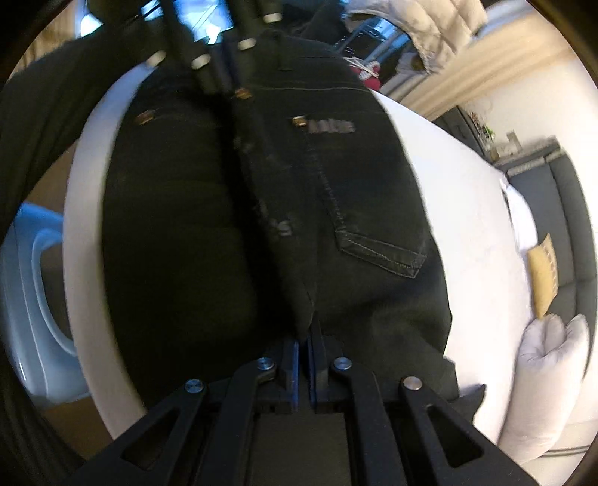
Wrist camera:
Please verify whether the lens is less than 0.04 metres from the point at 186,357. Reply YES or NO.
NO.

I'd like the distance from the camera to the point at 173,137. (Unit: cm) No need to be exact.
12 centimetres.

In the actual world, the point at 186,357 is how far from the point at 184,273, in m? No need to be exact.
0.04 metres.

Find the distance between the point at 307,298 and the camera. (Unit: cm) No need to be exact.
11 centimetres.

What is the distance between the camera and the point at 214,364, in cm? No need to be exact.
11 centimetres.

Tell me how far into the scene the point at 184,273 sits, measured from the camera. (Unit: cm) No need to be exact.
11 centimetres.

